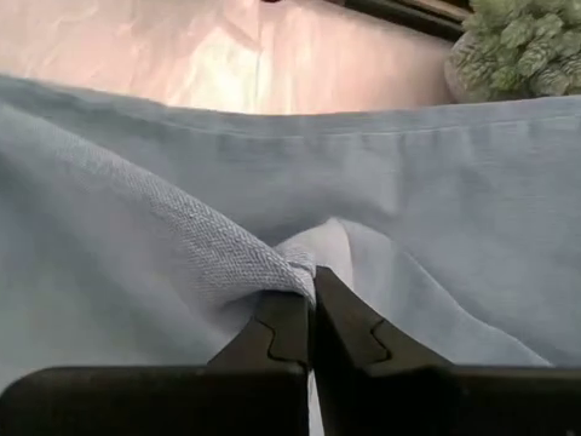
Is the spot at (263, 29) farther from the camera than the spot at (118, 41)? Yep
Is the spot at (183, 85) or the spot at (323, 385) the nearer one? The spot at (323, 385)
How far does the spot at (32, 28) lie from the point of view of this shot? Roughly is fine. 12 inches
